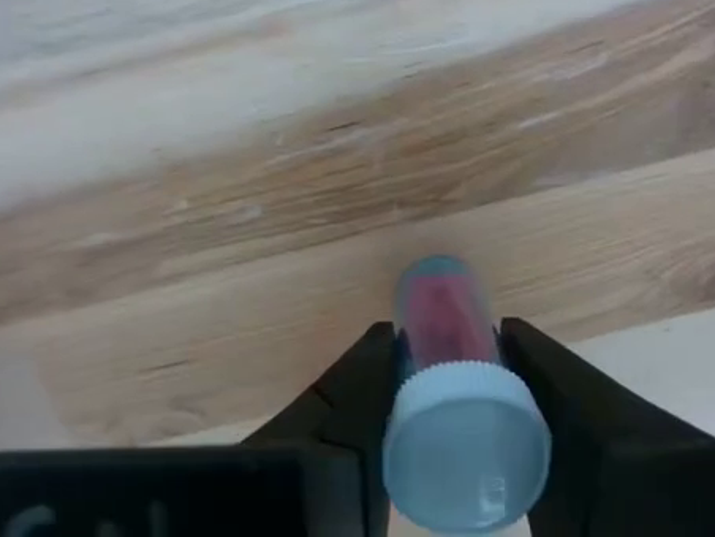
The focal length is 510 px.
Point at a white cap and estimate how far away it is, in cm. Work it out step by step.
Pixel: (465, 441)
Opposite edges: (385, 446), (549, 446)
Apparent size = 549 − 385 = 164 px
True size ≈ 2.2 cm
Depth = focal length × true size ÷ apparent size = 510 × 2.2 ÷ 164 = 6.8 cm
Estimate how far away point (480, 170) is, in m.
0.125
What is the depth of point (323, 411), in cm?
6.8
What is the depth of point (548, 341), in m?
0.093
